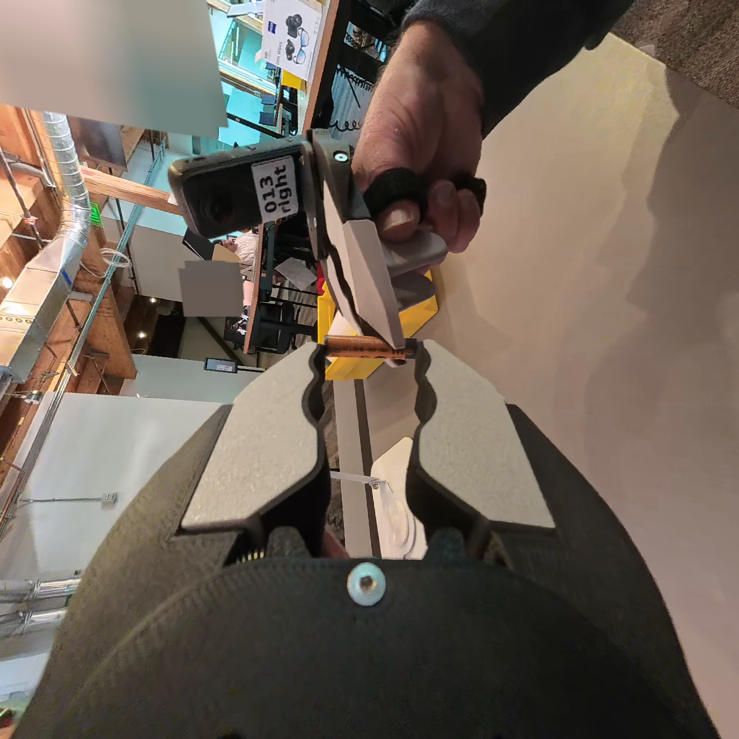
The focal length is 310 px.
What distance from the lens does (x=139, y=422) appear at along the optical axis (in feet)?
13.897

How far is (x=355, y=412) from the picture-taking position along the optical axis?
2.304 ft

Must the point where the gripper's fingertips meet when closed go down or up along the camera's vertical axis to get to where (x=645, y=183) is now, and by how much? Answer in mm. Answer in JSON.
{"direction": "up", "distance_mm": 130}

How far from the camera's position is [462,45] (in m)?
0.181

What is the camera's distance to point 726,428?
0.600 ft

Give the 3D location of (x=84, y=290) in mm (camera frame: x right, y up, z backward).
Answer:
(-4496, 1243, -4897)

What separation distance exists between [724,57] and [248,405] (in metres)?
1.290

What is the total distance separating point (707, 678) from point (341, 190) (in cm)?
33.7

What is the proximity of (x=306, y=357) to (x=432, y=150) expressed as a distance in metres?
0.164

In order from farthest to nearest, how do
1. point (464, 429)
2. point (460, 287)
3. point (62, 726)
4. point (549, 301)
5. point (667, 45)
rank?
1. point (667, 45)
2. point (460, 287)
3. point (549, 301)
4. point (464, 429)
5. point (62, 726)

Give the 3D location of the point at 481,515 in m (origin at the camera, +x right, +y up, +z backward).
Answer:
(0.023, -0.029, -0.062)

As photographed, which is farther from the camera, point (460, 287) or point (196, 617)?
point (460, 287)

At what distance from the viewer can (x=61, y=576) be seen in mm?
3221

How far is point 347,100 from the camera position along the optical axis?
3.738m

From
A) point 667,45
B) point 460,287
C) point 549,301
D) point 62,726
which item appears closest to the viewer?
point 62,726

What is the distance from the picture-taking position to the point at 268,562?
0.052 metres

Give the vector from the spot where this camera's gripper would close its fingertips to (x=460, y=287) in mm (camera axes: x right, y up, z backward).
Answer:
(122, 101, -276)

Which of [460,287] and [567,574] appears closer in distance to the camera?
[567,574]

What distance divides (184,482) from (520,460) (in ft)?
0.255

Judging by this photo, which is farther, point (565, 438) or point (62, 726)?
point (565, 438)

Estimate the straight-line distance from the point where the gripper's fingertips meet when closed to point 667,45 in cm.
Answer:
134.5

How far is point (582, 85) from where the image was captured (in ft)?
0.948

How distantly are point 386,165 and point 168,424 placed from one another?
514.1 centimetres

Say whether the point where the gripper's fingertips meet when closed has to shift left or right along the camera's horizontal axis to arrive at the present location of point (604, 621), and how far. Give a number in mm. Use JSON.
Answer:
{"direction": "right", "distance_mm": 36}

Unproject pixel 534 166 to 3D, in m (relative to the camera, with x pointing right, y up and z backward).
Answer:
(0.175, 0.216, -0.330)

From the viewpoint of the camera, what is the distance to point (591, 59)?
28.3cm

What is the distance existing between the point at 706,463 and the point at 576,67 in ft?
1.191
